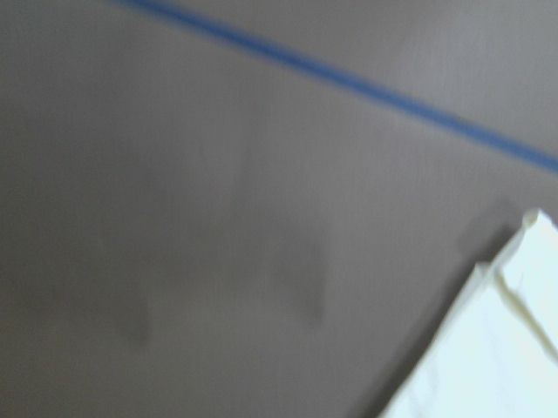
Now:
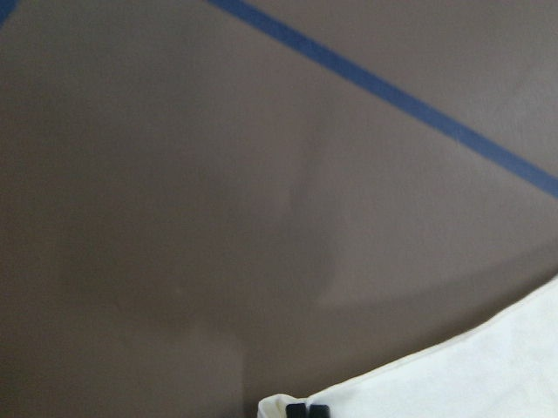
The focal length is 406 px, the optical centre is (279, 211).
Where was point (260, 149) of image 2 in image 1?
[177, 69]
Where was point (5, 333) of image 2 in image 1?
out of view
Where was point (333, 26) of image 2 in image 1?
out of view
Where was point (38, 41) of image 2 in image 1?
out of view
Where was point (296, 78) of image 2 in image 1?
out of view
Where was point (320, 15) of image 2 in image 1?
out of view
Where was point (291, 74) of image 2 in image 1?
out of view
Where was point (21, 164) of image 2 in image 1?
out of view
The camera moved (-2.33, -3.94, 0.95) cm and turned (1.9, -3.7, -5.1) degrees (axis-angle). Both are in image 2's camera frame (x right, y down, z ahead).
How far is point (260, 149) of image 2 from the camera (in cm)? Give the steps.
Match in image 1: (177, 69)
Lens distortion: small
With the camera's turn undone = (177, 69) rotated by (-1.9, 3.7, 5.1) degrees = (217, 79)
Disparity in y = 79 - 149 = -70 px
Pixels from centre = 79 - 211 = -132 px
Depth = (focal length * move down - pixels from centre * move ahead) / disparity = (406 * (-3.94) - (-132) * 0.95) / (-70) = (-1599.64 - (-125.4)) / (-70) = -1474.24 / (-70) = 21.1 cm
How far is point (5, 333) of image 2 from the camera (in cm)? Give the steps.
Match in image 1: out of view, so can't triangulate
Estimated depth: about 19.8 cm
